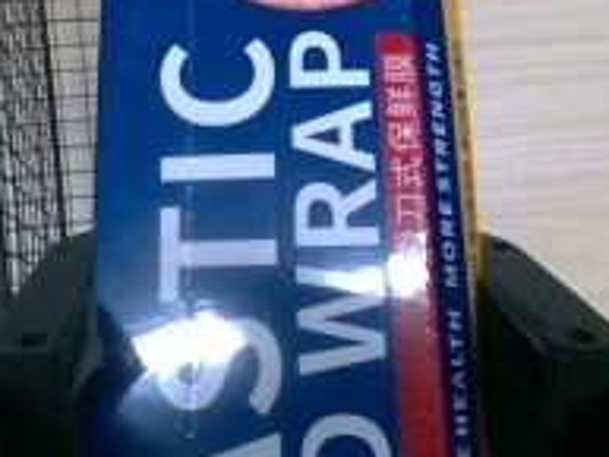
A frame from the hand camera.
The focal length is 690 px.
Query: If you stretched a string from the spot at pixel <332, 178> straight to the plastic wrap box at <285, 250>, how long would it be (centimetres)? Just the number.
Result: 1
Query: What's the range from the camera to the plastic wrap box at <285, 250> (centimetres)? Just the number.
Result: 8
Query: How far is the spot at pixel <490, 39> from the spot at pixel <607, 36> (centimetres)? Just the number.
Result: 7
Query: How far does the camera sit from the spot at pixel <295, 7> (centimetres)? Just the number.
Result: 9
Query: How much greater is the camera distance to the spot at pixel <607, 36> than to the spot at pixel <332, 178> (centimetres)? Just the number.
Result: 34
Query: Check whether the distance from the camera to the spot at pixel <373, 250> exceeds 3.8 cm.
Result: Yes
Query: I need to know which of the spot at pixel <288, 29> and the spot at pixel <490, 39> is farther from the camera.
Result: spot at pixel <490, 39>
